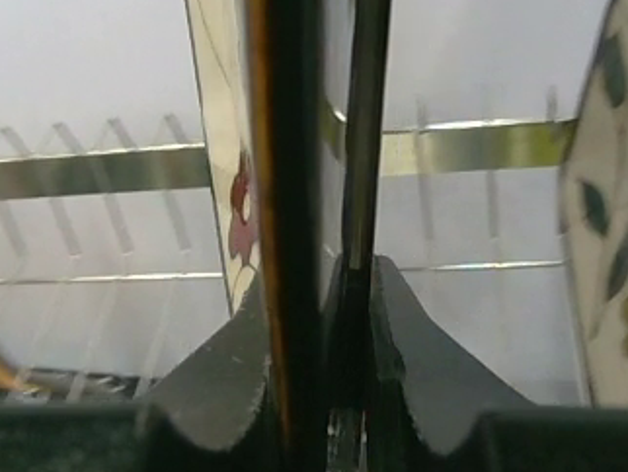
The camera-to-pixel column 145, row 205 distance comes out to 54.9 cm.
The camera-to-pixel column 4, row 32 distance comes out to 46.1 cm.
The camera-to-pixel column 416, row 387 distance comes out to 8.4 cm.
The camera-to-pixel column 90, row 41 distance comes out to 45.2 cm.
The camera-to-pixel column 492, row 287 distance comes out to 54.9 cm.
